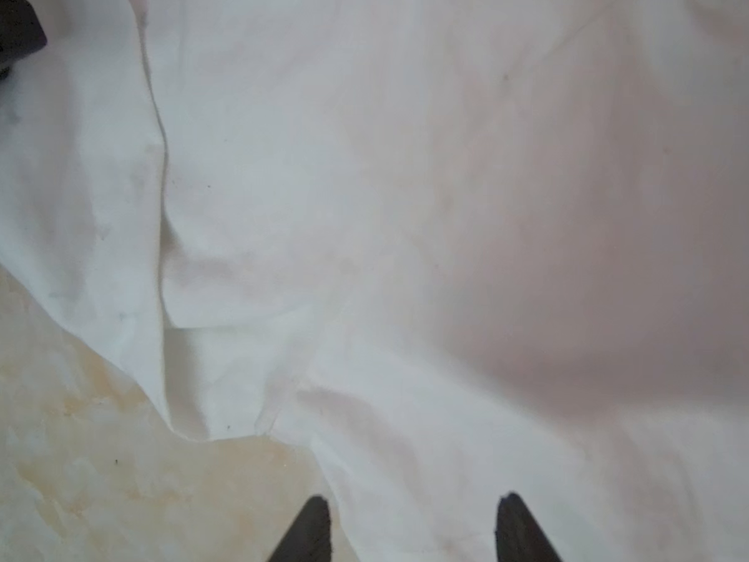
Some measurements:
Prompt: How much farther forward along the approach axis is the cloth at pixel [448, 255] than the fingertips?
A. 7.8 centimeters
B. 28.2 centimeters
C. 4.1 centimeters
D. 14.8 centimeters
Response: A

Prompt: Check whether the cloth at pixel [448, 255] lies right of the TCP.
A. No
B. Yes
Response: B

